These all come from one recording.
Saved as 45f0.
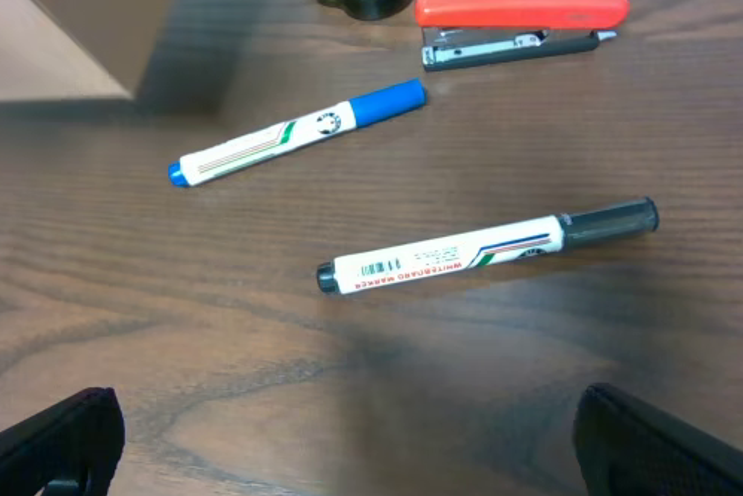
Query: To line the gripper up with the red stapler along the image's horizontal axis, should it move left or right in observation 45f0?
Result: right
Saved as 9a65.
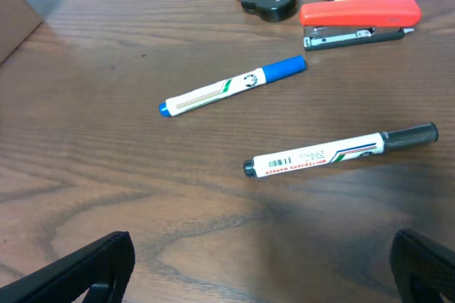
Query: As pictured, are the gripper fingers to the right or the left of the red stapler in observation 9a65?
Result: left
